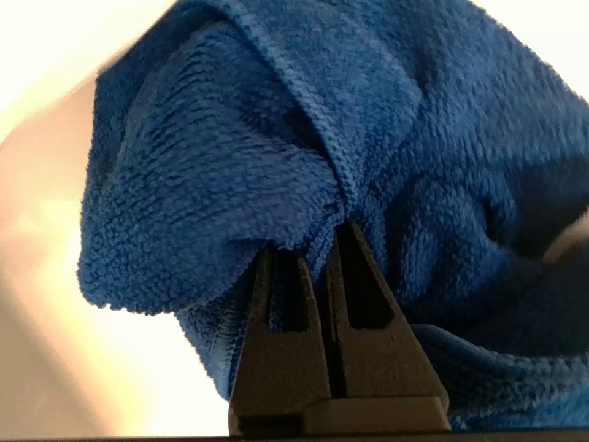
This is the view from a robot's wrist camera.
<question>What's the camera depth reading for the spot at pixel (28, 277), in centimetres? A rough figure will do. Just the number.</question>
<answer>17</answer>
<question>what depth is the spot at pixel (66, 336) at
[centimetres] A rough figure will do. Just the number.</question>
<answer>17</answer>
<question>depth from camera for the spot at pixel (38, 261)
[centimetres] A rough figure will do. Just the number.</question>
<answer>16</answer>
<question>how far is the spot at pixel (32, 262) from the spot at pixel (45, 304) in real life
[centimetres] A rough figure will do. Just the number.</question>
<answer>2</answer>
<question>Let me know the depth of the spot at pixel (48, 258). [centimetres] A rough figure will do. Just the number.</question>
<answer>16</answer>
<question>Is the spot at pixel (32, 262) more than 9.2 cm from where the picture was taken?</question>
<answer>Yes.</answer>
